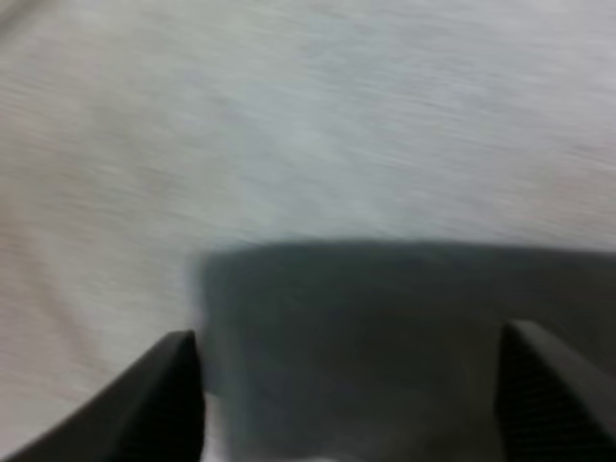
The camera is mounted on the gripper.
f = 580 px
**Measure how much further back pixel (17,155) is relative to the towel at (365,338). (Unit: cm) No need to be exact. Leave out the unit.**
5

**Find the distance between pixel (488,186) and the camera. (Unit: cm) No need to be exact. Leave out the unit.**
30

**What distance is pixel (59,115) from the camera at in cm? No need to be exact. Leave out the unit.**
35

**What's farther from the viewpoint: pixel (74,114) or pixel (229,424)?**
pixel (74,114)

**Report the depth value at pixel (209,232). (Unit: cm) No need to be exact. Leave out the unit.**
32

